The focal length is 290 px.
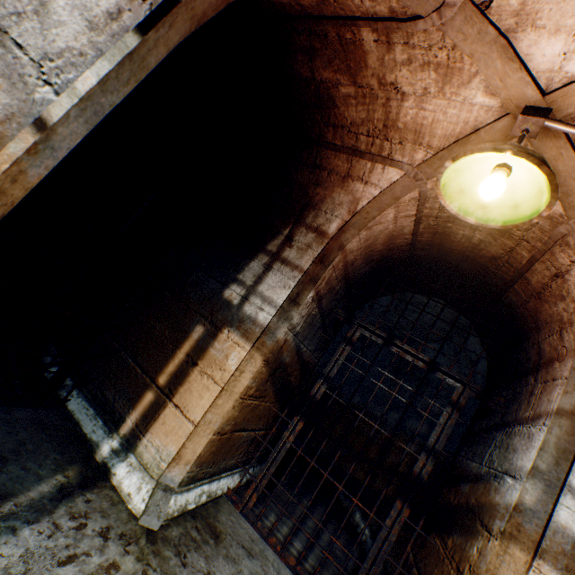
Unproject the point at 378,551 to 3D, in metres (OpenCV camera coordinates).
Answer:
(0.72, 2.09, 2.28)

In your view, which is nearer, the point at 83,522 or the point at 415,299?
the point at 83,522

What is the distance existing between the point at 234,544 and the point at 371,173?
307 cm

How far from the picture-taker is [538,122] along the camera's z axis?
53.8 inches

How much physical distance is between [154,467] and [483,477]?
2396 mm

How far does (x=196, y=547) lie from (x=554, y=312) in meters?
2.96

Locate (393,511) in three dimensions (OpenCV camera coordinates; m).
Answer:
(0.88, 1.86, 2.38)

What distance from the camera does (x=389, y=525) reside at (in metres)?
2.35

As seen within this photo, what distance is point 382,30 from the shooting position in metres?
1.45

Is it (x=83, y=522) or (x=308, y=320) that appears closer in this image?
(x=83, y=522)

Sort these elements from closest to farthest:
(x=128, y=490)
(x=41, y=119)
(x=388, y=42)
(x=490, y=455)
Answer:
(x=41, y=119) < (x=388, y=42) < (x=128, y=490) < (x=490, y=455)

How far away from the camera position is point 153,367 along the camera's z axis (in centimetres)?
243

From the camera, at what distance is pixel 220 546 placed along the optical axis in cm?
213

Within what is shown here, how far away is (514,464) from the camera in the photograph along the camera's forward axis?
1.79 metres

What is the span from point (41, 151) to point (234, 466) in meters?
3.10

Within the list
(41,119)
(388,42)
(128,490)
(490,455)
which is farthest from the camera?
(490,455)

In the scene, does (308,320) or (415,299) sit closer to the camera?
(308,320)

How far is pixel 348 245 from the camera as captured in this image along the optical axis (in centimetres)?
249

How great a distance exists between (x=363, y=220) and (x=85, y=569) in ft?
8.87

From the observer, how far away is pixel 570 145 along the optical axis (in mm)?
1427

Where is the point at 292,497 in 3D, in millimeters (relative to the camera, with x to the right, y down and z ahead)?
(44, 1878, 2574)

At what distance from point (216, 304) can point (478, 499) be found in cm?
241

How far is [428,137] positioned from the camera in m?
1.84
